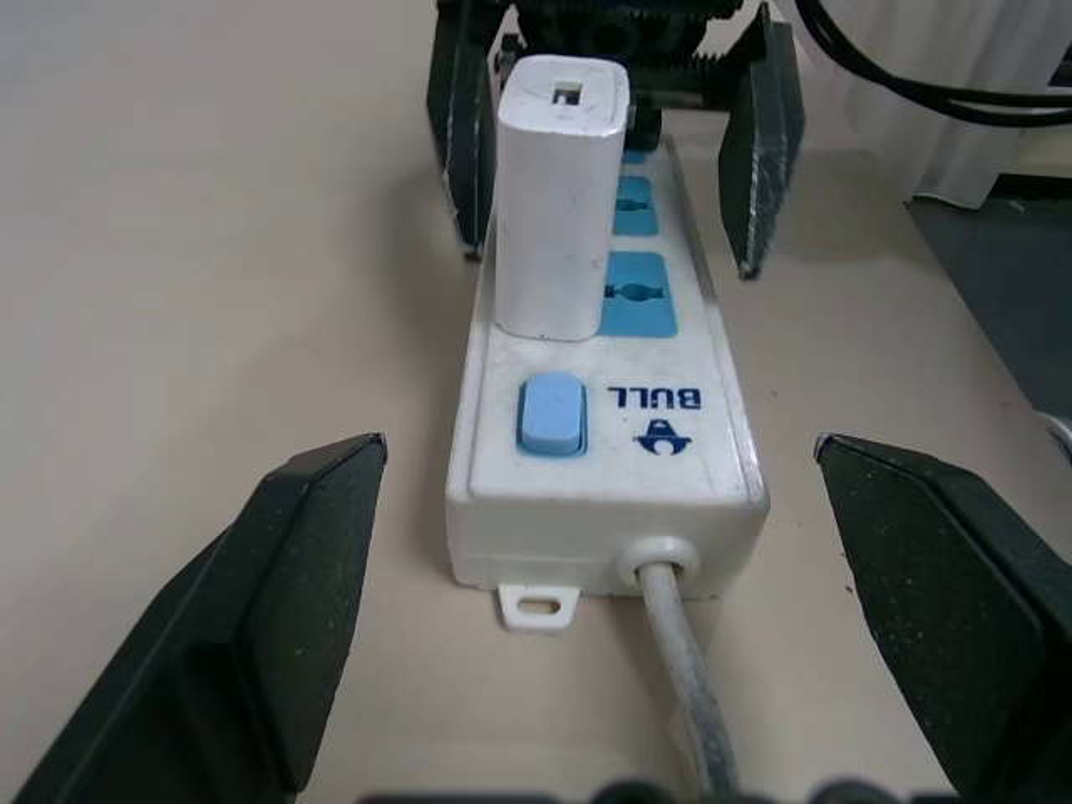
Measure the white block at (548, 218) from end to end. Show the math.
Real span ≈ 5.5 cm
Edge pixels: (534, 338), (569, 57)
Apparent span = √((569 - 534)² + (338 - 57)²) = 283 px
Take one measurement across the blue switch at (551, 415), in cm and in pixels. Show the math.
Real span ≈ 1.2 cm
Edge pixels: (520, 415), (585, 415)
Apparent span = 585 - 520 = 65 px
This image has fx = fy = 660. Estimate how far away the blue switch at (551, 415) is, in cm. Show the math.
Depth = focal length · real span / apparent span = 660 · 1.2 / 65 = 12.2 cm
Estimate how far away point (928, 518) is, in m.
0.075
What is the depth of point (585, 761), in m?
0.108
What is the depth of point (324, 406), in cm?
15.6
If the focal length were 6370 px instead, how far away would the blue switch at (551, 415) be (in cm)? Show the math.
Depth = focal length · real span / apparent span = 6370 · 1.2 / 65 = 117.6 cm
